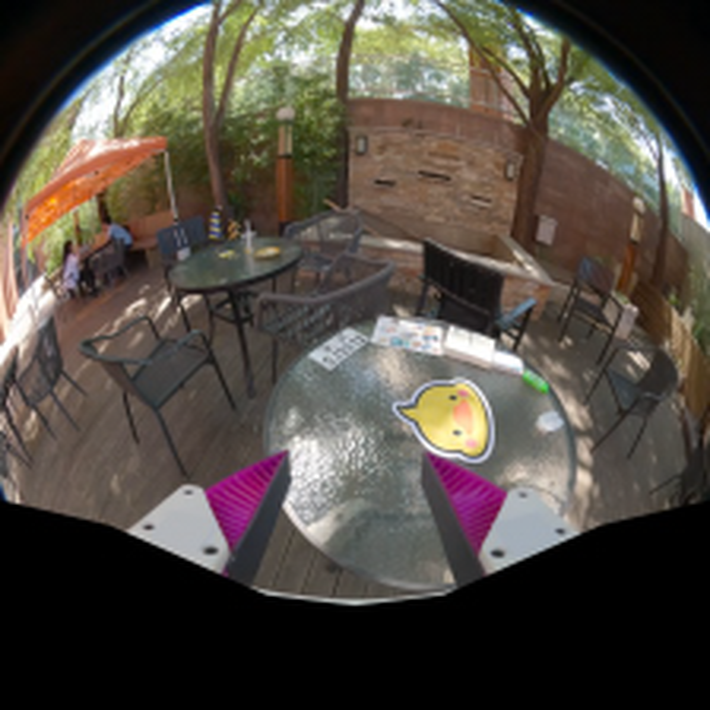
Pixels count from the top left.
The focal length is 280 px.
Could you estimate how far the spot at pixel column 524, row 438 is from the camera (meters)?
0.546 meters

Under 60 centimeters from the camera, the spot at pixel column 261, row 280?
Nope

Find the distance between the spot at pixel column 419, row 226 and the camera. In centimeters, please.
385.4 centimeters

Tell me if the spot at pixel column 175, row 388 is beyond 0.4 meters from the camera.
Yep

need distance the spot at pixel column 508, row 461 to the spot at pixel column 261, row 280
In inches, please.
46.2 inches

